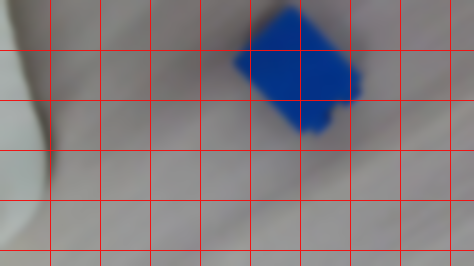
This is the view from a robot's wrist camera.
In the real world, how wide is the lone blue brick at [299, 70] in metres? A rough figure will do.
~0.04 m.

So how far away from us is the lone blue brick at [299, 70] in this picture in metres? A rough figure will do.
~0.16 m.

